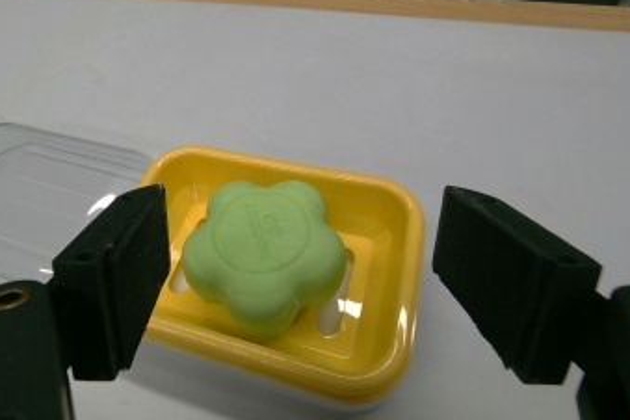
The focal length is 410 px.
- Tell me the move, in the camera's own directions (left/right, up/down, forward/back), that brings the green flower-shaped soap at (x=262, y=251) to where the yellow dish at (x=372, y=305) is. [centimeters]
- 4.6 cm to the right, then 2.5 cm down, then 1.8 cm forward
- Hey, quick question: would the green flower-shaped soap be too wide for the gripper if the fingers open to 14 cm?
- No
